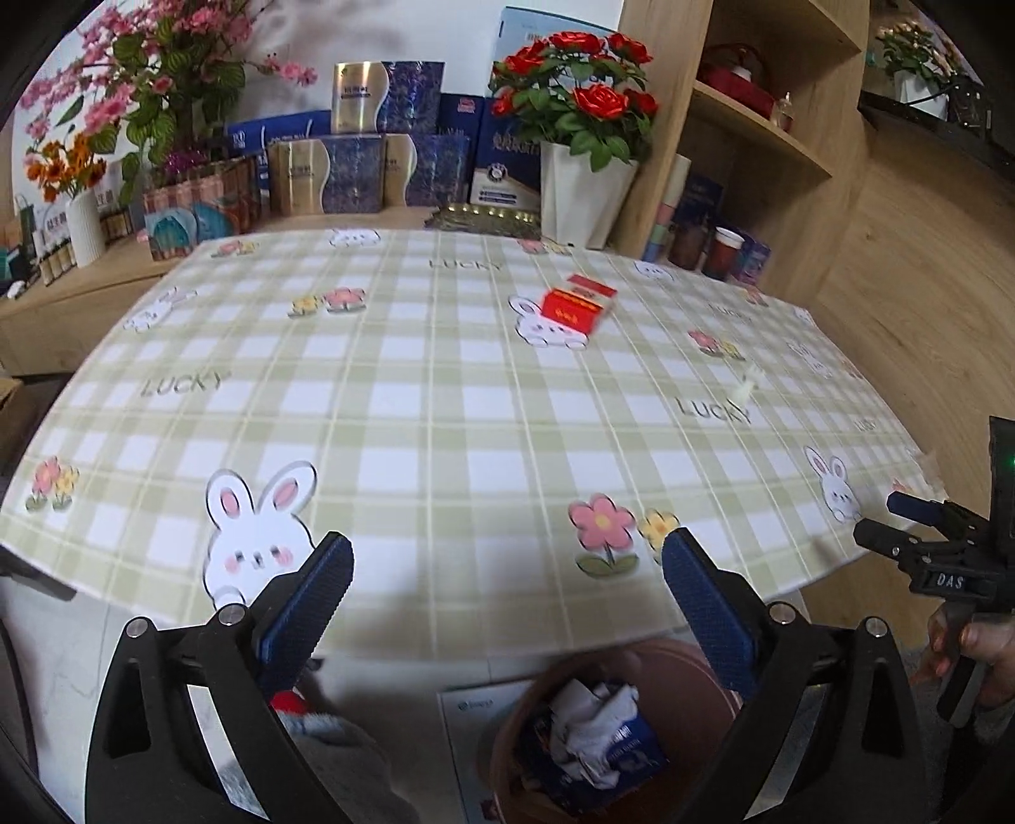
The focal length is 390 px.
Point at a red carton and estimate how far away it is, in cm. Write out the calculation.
Location: (579, 302)
Opposite edges: (550, 290), (605, 314)
Size in the image = sqrt((605 - 550)^2 + (314 - 290)^2) = 60 px
Real size ≈ 6.0 cm
Depth = focal length * real size / size in the image = 390 * 6.0 / 60 = 39.0 cm
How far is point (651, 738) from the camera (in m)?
0.324
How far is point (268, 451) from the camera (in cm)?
21.6
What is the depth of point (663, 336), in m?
0.410
